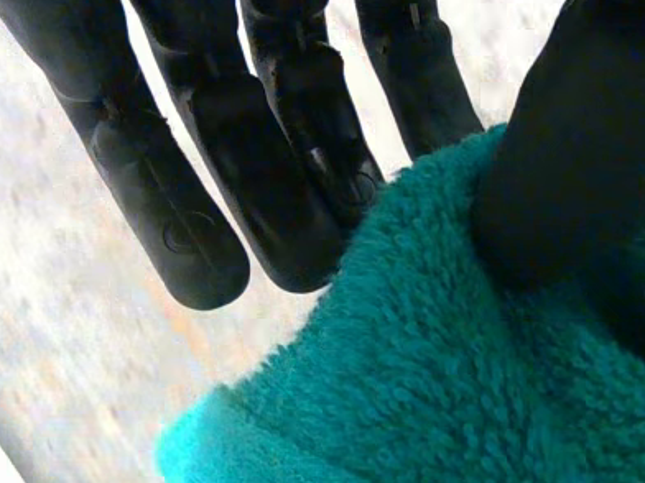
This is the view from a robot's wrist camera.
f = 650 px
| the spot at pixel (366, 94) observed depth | 28.1 inches |
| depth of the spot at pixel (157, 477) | 25.3 inches |
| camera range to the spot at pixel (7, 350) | 27.3 inches |
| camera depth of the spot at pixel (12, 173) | 29.2 inches |
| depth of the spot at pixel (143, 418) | 26.0 inches |
